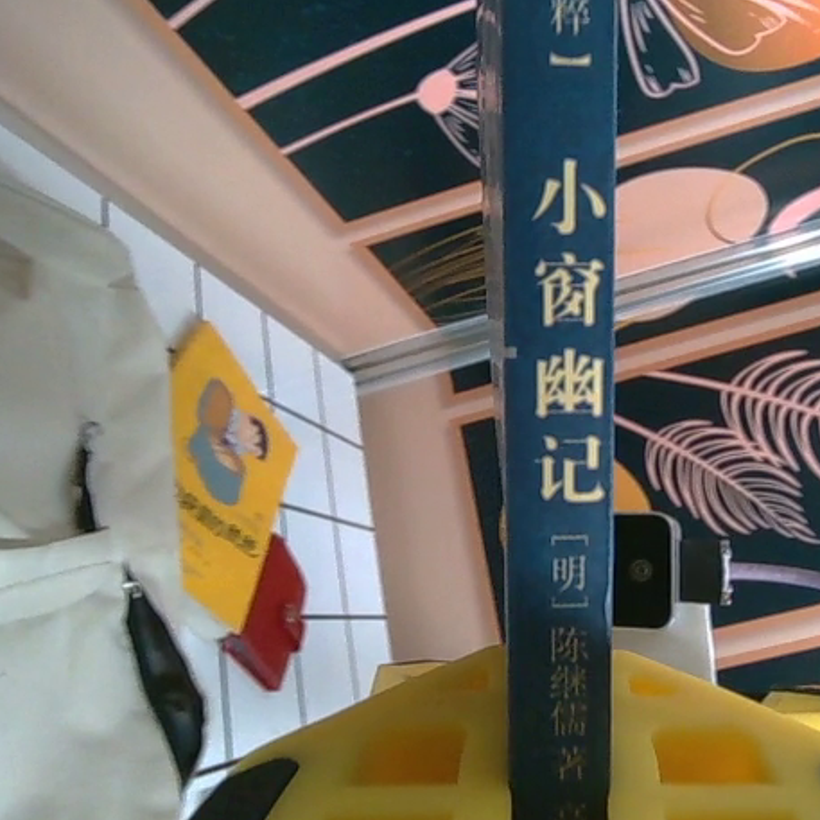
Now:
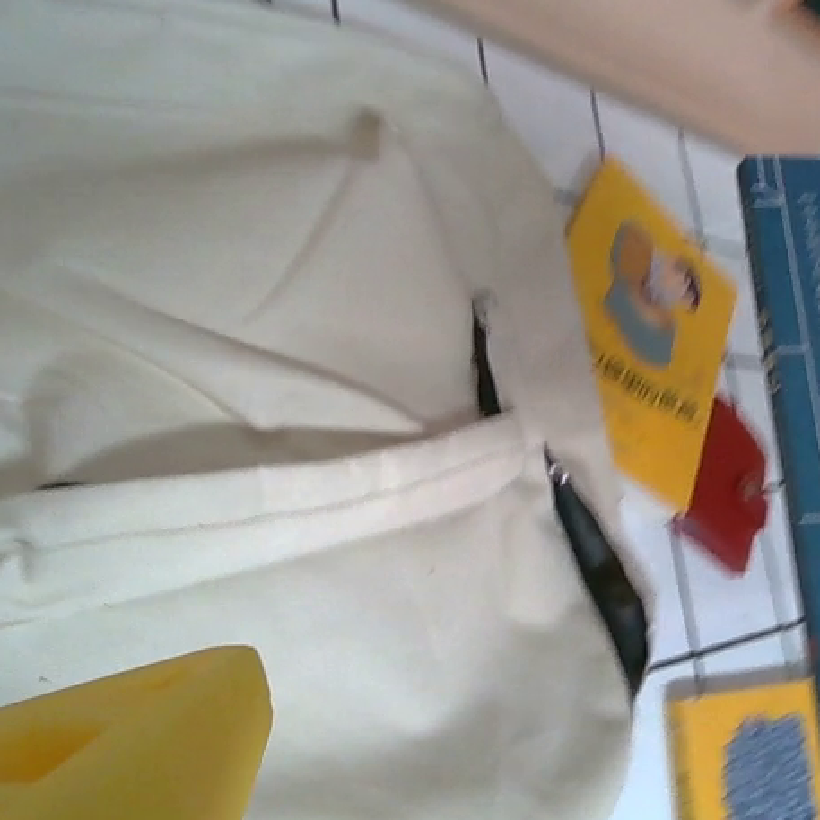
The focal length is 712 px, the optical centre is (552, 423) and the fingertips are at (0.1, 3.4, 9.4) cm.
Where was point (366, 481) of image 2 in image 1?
out of view
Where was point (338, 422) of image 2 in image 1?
out of view
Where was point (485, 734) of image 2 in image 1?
out of view
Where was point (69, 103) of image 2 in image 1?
out of view
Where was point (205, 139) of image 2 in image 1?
out of view
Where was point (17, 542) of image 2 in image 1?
out of view
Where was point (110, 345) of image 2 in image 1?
out of view
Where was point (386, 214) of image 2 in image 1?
[28, 345]
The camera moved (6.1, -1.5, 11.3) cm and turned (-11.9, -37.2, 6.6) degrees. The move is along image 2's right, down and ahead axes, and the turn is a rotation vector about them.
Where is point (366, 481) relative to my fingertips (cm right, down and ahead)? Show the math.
Match in image 1: out of view, so can't triangulate
Estimated depth ≈ 27.0 cm
Right of the camera = (x - centre x) · depth / focal length = (366 - 552) · 27.0 / 712 = -7.1 cm
Down from the camera = (y - centre y) · depth / focal length = (481 - 423) · 27.0 / 712 = 2.2 cm
Offset = (right, down, depth) - fingertips = (-7.1, 2.2, 27.0) - (0.1, 3.4, 9.4) = (-7.2, -1.2, 17.6) cm
Is that point where the fingertips would close? no
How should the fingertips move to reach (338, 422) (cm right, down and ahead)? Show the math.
Match in image 1: out of view, so can't triangulate
Estimated depth ≈ 27.1 cm
Right of the camera = (x - centre x) · depth / focal length = (338 - 552) · 27.1 / 712 = -8.1 cm
Down from the camera = (y - centre y) · depth / focal length = (422 - 423) · 27.1 / 712 = 0.0 cm
Offset = (right, down, depth) - fingertips = (-8.1, 0.0, 27.1) - (0.1, 3.4, 9.4) = (-8.2, -3.4, 17.7) cm
Is that point where the fingertips would close? no
